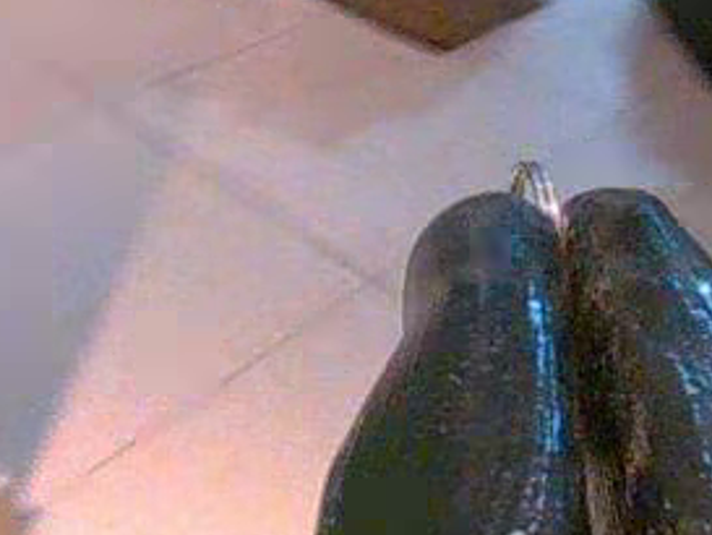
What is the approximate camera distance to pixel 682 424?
0.207 ft

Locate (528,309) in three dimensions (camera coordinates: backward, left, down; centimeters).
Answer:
(-7.3, -1.2, 0.3)

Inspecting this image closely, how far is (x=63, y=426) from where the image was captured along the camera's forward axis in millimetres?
1008

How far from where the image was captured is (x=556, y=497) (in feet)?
0.199

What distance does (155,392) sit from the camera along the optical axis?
3.398 feet

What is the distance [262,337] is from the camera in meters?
1.083

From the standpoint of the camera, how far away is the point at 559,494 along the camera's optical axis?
0.061 m

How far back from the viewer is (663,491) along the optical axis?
6.1 cm

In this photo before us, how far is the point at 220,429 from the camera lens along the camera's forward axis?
1003mm

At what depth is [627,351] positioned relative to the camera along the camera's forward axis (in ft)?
0.227

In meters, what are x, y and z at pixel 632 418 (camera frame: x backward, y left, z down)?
(-0.065, -0.017, 0.009)
